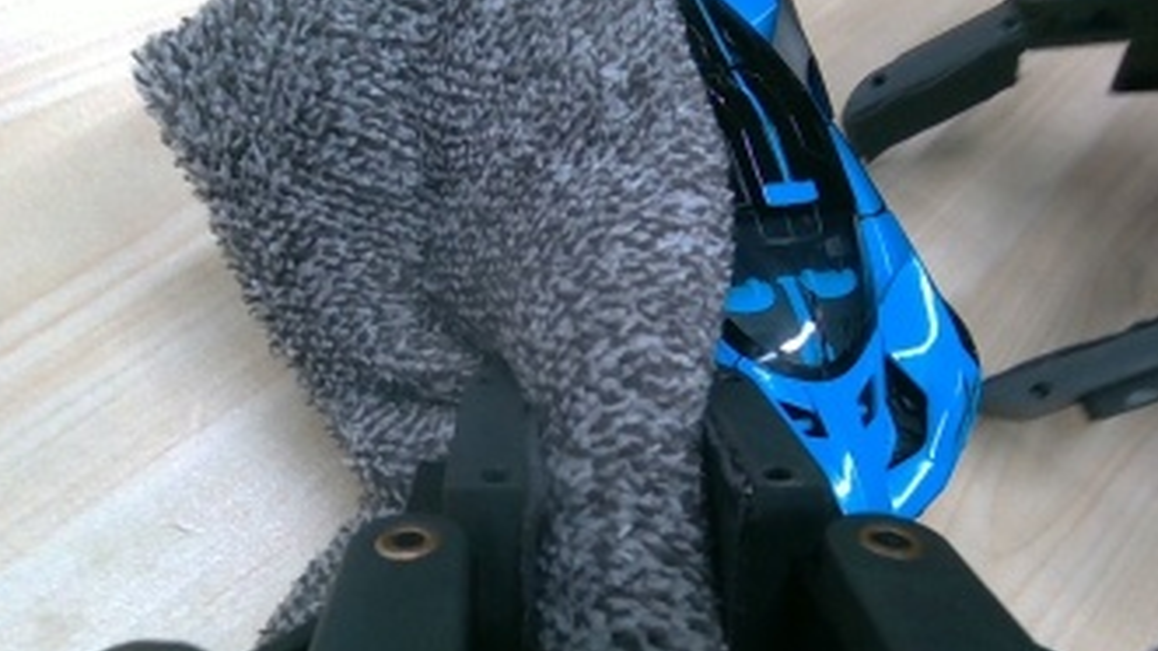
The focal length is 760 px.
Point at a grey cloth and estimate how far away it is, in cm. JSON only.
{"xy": [432, 113], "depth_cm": 9.8}
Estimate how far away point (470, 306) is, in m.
0.10
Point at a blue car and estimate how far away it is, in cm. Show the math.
Position in the image: (844, 337)
Opposite edges: (692, 52), (923, 508)
Size in pixels = √((923 - 692)² + (508 - 52)²) = 511 px
Actual size ≈ 9.5 cm
Distance from the camera = focal length · actual size / size in pixels = 760 · 9.5 / 511 = 14.1 cm
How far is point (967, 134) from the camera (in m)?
0.21
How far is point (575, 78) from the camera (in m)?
0.09
